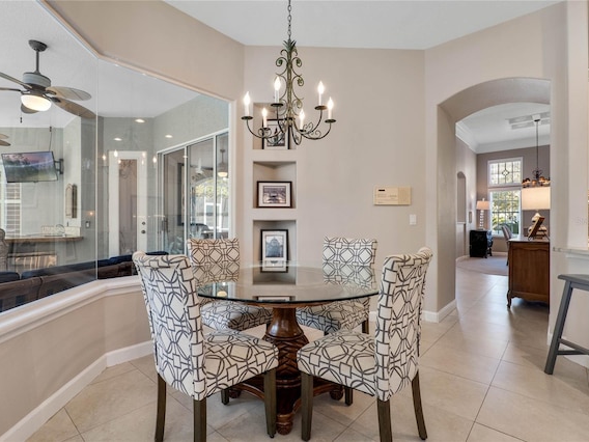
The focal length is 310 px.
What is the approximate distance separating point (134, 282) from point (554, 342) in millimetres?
3337

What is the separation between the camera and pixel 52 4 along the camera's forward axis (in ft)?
6.40

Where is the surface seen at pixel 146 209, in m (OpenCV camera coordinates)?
(-1.76, -0.14, 3.65)

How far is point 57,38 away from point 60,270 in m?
1.73

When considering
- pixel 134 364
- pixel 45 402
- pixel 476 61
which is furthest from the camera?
pixel 476 61

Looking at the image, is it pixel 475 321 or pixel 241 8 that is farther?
pixel 475 321

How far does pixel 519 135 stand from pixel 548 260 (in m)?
6.27

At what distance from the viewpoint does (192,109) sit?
3.55m

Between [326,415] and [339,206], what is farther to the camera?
[339,206]

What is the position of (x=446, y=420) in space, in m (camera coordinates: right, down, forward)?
(0.87, 1.15, 1.85)

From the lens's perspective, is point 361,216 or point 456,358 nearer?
point 456,358

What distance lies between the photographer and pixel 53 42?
7.54 feet

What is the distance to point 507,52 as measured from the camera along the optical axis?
316cm

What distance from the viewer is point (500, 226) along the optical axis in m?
9.79

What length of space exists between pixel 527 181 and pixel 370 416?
25.4 feet

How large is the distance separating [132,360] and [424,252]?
242cm

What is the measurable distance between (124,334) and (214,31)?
2.97 meters

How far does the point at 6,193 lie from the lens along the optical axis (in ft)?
7.08

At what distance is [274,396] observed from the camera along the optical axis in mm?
1640

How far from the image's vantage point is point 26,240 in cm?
223

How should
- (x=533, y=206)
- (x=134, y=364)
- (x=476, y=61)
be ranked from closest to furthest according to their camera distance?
(x=134, y=364) → (x=476, y=61) → (x=533, y=206)

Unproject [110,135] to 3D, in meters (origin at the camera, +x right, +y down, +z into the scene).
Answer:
(-1.94, -0.90, 3.23)

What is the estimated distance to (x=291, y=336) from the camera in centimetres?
199
